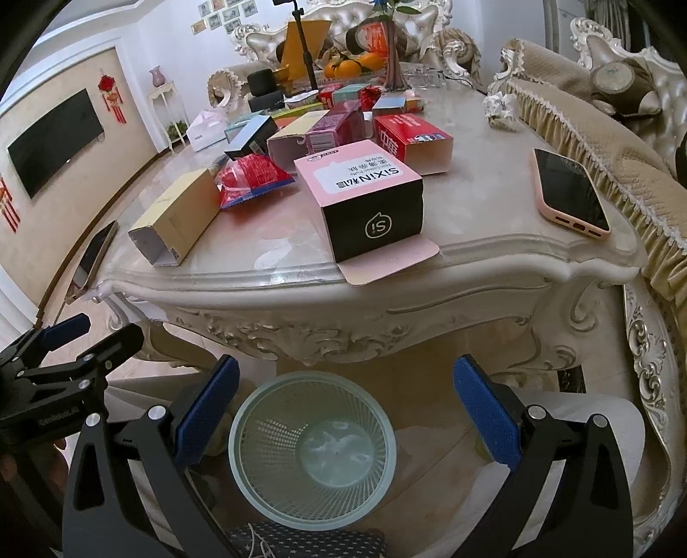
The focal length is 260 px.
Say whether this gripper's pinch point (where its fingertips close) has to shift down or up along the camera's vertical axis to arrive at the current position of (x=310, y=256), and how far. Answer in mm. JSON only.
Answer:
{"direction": "up", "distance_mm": 54}

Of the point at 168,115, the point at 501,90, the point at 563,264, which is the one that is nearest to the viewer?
the point at 563,264

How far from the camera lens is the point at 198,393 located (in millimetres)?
75

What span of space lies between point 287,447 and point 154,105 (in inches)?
156.73

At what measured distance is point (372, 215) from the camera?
0.479ft

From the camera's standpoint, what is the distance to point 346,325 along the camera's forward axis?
264 mm

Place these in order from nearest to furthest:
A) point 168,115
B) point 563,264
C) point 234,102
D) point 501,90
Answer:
point 563,264 → point 501,90 → point 234,102 → point 168,115

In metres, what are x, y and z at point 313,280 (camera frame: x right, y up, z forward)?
(-0.023, 0.001, 0.172)

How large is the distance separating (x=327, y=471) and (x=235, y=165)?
22.94 inches

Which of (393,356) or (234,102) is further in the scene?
(234,102)

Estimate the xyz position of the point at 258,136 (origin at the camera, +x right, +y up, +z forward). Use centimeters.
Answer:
(-10.8, 17.7, 27.2)

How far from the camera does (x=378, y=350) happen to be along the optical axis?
1.017 feet

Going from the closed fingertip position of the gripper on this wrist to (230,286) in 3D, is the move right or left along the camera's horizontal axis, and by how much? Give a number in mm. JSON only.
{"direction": "left", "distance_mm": 88}

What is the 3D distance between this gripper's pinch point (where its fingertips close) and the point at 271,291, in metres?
0.078

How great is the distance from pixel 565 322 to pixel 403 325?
0.199 meters

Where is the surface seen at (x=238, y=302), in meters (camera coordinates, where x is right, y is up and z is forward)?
(-0.081, -0.015, 0.182)

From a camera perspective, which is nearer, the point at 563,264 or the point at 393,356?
the point at 563,264

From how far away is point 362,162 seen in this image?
0.517ft

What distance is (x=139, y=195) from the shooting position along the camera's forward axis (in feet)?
1.236

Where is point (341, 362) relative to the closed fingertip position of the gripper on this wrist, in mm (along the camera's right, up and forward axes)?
(-9, -68, 202)

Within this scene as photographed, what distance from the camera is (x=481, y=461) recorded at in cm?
42.1

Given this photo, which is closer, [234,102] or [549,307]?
[549,307]

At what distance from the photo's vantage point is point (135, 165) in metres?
2.317

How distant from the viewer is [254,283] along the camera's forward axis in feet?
0.586

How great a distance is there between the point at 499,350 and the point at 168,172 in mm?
733

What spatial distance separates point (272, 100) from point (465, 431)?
956mm

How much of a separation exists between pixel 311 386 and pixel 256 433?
132 millimetres
